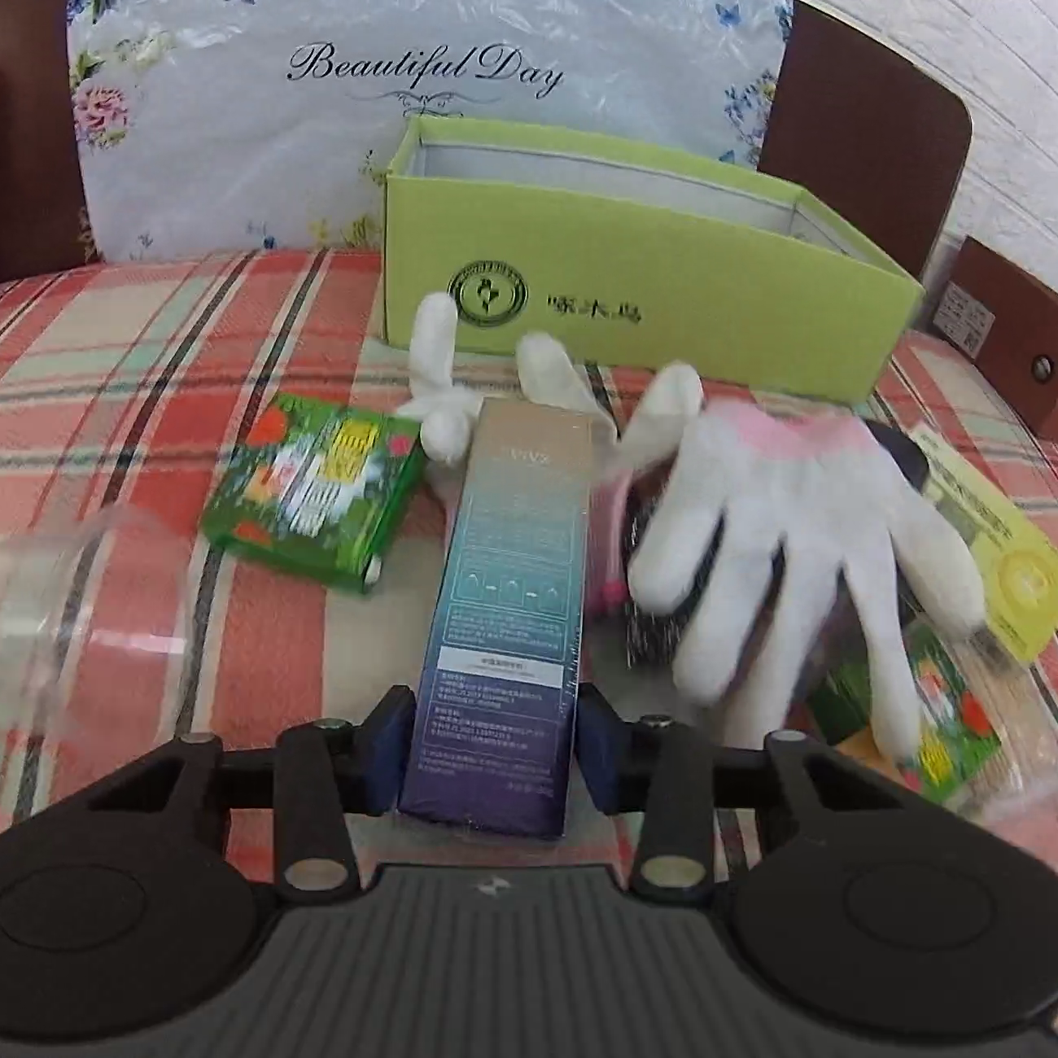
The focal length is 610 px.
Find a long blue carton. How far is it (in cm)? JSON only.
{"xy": [499, 681], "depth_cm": 13.8}
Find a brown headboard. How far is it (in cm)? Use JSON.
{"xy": [865, 130], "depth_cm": 31.7}
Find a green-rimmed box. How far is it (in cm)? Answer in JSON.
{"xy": [648, 255], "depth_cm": 24.2}
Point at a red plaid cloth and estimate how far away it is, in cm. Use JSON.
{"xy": [87, 391], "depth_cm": 23.8}
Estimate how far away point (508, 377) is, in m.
0.27
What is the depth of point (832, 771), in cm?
8.1
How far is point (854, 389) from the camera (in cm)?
30.1
